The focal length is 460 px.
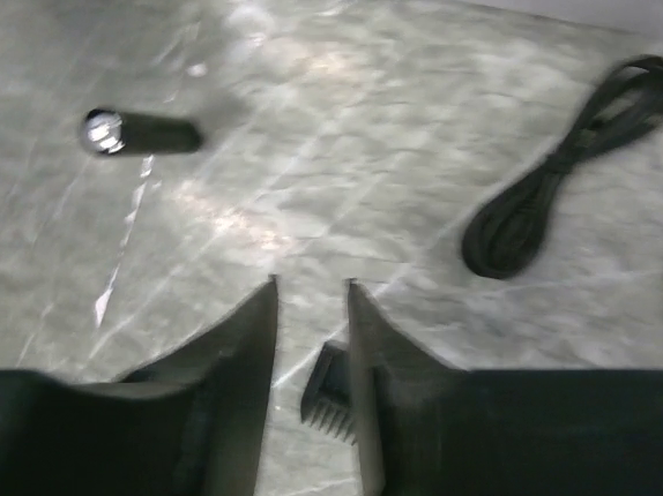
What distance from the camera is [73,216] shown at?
9.64 inches

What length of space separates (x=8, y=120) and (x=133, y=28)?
8.9 centimetres

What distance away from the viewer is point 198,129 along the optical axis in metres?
0.224

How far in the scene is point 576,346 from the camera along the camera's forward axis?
217mm

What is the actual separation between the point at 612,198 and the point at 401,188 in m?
0.094

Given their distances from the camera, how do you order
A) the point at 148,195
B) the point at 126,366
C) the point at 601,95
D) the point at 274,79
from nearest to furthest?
the point at 601,95, the point at 274,79, the point at 148,195, the point at 126,366

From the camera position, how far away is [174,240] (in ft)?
0.782

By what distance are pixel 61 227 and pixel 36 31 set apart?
0.102 meters

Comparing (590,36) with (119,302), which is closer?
(590,36)

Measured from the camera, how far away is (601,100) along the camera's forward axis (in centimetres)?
18.2

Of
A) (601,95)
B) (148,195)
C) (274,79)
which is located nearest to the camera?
(601,95)

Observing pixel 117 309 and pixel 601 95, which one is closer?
pixel 601 95

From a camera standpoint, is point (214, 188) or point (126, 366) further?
point (126, 366)

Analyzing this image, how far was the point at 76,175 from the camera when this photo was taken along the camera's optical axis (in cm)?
24.0

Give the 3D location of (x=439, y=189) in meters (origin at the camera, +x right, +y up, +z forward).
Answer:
(0.050, 0.027, 0.212)

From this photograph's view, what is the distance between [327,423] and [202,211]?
0.130 meters

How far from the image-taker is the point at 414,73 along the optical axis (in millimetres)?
204

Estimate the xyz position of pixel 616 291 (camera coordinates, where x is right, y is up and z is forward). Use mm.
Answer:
(131, -20, 209)

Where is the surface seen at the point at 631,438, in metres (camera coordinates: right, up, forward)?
(0.021, -0.013, 0.031)

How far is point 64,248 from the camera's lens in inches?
9.84

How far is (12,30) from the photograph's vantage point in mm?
229

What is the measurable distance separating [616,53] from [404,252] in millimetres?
124

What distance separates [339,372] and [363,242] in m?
0.067
